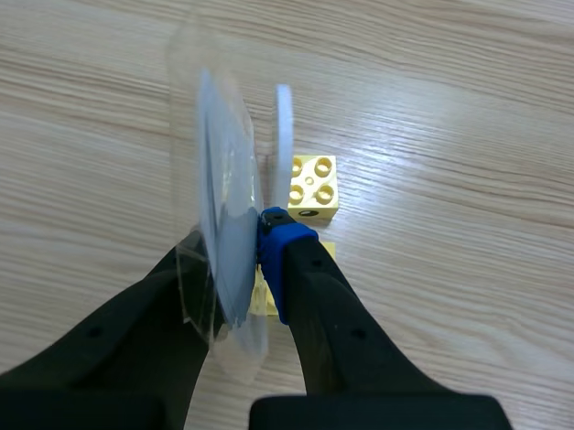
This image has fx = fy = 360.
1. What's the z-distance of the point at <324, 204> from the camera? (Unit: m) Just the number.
0.199
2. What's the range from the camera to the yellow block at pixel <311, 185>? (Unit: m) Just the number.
0.201
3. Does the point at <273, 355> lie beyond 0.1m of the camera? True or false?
true
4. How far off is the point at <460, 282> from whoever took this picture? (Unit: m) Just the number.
0.217
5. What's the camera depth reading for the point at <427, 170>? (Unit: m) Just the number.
0.237
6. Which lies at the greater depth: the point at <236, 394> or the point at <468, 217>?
point at <468, 217>
